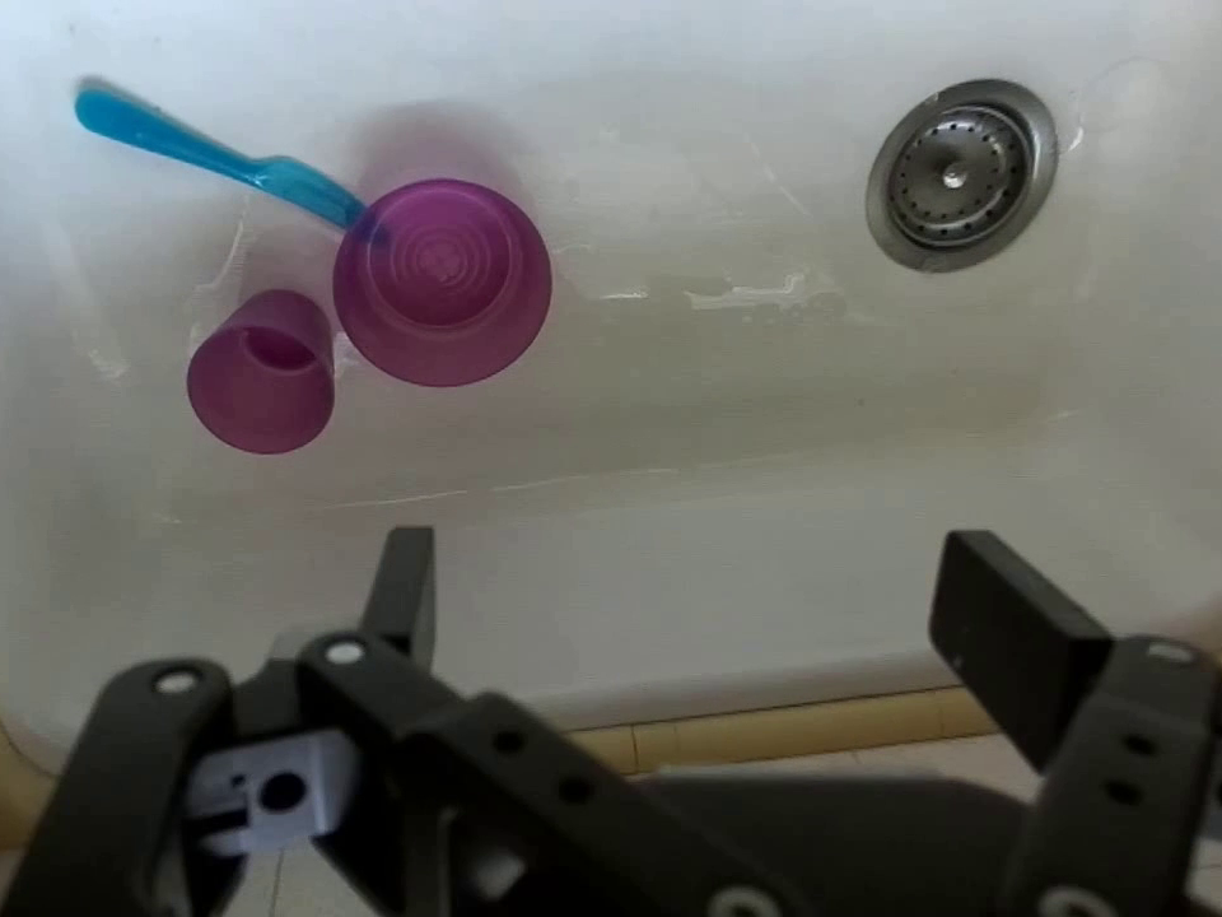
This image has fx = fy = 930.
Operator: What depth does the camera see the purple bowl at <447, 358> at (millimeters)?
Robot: 549 mm
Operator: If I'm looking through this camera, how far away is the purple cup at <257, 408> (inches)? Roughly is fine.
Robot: 21 in
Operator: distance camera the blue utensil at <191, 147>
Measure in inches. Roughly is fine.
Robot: 20 in
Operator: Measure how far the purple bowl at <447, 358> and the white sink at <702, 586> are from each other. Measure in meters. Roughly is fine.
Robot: 0.21 m
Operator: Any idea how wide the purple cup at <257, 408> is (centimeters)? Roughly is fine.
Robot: 8 cm
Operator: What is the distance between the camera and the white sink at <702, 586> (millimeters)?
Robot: 581 mm
